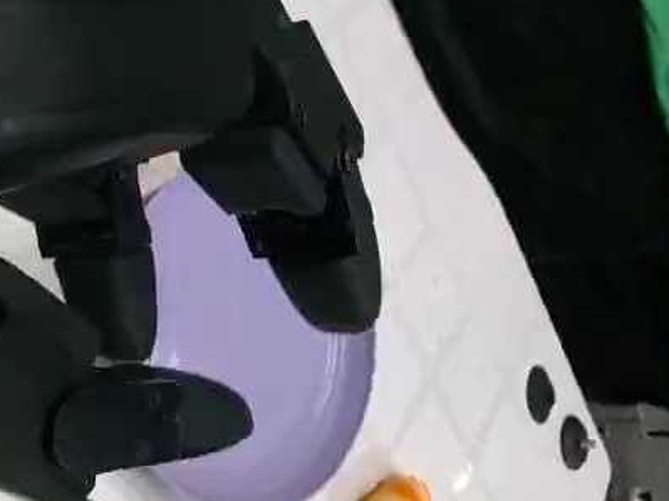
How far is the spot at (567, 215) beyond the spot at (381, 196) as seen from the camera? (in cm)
37.1

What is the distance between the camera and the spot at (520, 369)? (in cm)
64.6

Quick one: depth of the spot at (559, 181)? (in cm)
86.9

